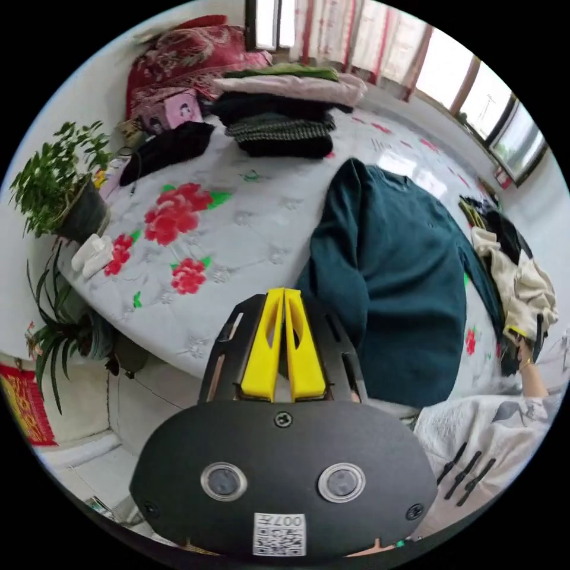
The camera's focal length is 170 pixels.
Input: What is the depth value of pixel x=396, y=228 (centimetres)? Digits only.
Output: 43.0
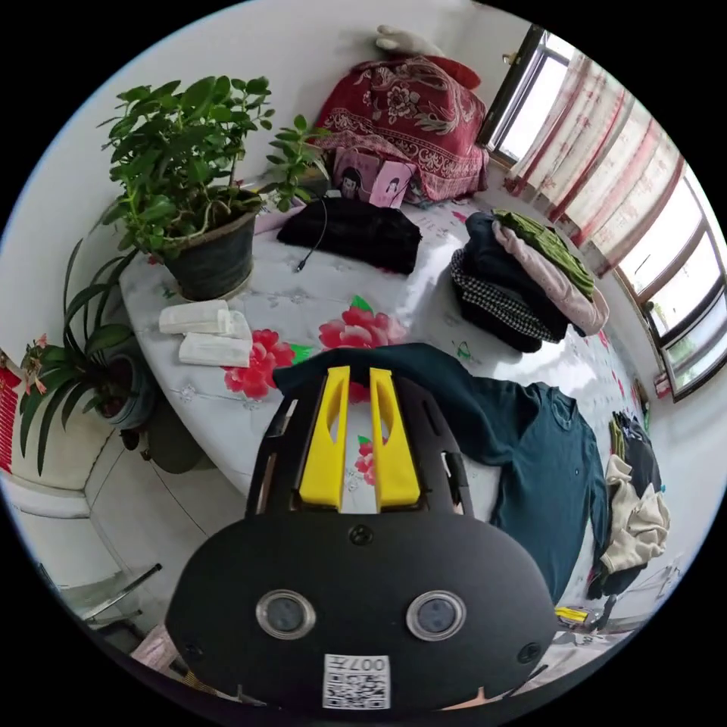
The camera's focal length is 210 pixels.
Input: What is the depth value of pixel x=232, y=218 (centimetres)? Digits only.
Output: 33.7
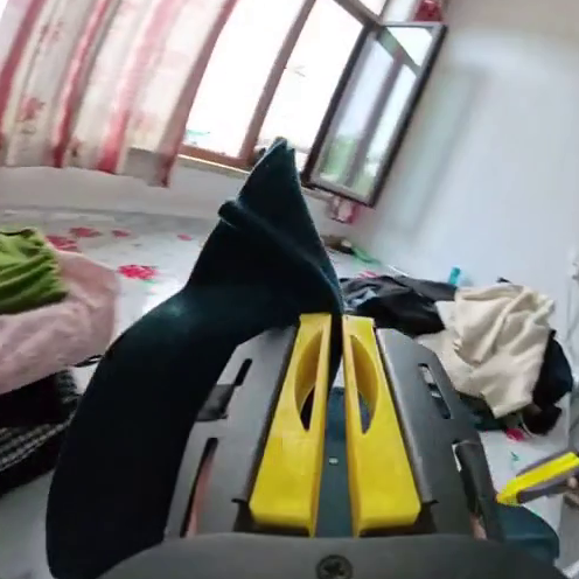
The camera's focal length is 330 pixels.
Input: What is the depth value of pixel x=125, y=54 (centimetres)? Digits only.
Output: 141.4
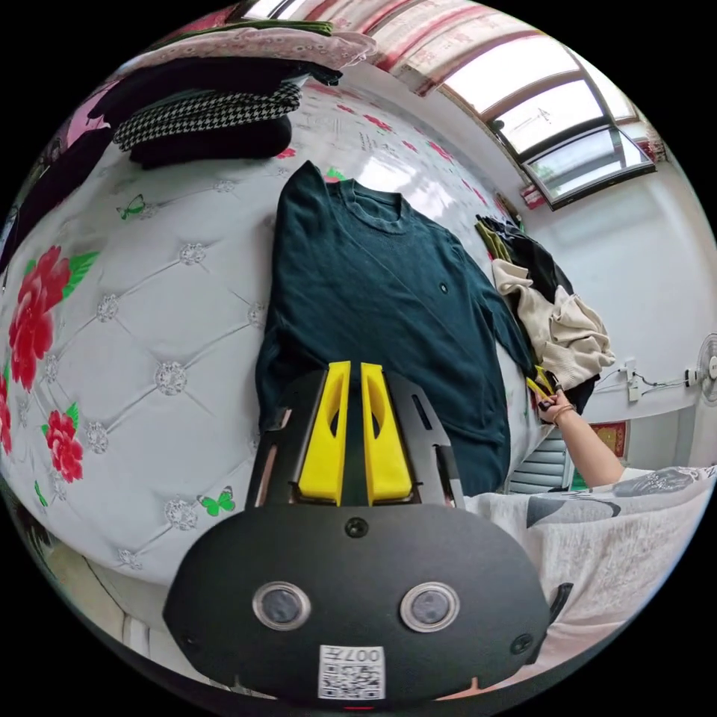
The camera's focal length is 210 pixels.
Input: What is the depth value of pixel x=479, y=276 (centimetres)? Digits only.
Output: 57.1
